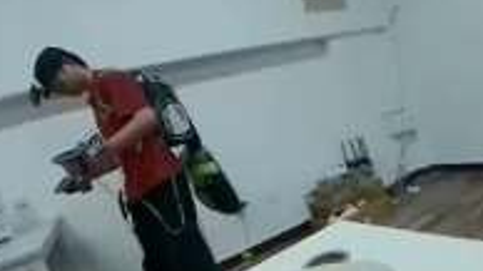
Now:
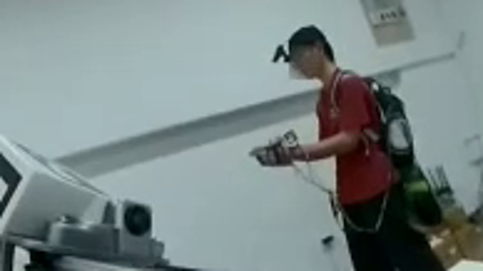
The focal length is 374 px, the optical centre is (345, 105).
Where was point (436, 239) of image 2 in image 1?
[350, 210]
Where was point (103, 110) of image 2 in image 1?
[13, 57]
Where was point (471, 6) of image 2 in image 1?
out of view
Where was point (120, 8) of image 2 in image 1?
out of view
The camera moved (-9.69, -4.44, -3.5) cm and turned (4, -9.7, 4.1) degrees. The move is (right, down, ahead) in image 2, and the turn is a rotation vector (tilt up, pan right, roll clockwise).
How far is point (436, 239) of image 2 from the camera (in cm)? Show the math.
Match in image 1: (350, 210)
Lens distortion: too large to triangulate
Depth by eye ≈ 239.1 cm
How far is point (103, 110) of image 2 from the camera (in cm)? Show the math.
Match in image 1: (13, 57)
Lens distortion: too large to triangulate
Depth by eye ≈ 189.8 cm
